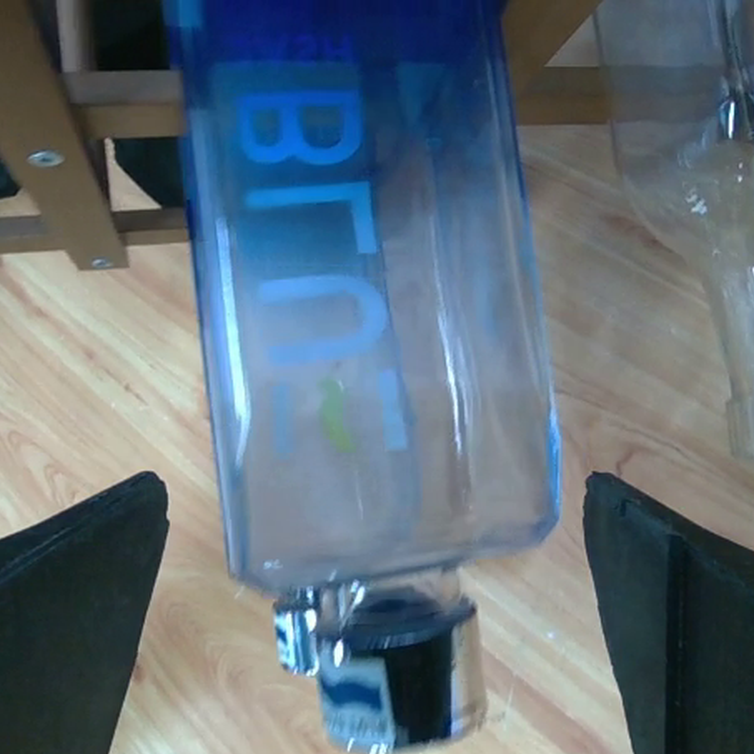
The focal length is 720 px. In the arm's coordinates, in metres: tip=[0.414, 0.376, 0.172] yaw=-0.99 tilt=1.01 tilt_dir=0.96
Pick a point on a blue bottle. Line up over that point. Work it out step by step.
Blue bottle: at (381, 408)
Where the gripper would land: (374, 489)
Offset right in the picture ≈ 0.015 m
Offset up in the picture ≈ 0.016 m
Picture right, in the arm's axes = (cos(yaw), sin(yaw)) = (cos(-0.99), sin(-0.99)) = (0.549, -0.836)
Picture up, in the arm's axes = (-sin(yaw), cos(yaw)) = (0.836, 0.549)
Move = offset right * picture right + offset up * picture up = 0.015 * (0.549, -0.836) + 0.016 * (0.836, 0.549) = (0.022, -0.004) m
New position = tip + move = (0.414, 0.376) + (0.022, -0.004) = (0.436, 0.372) m
Length of the move = sqrt(0.022^2 + (-0.004)^2) = 0.022 m
Lined up to begin with (within 0.02 m)? 0.022 >= 0.02, so no
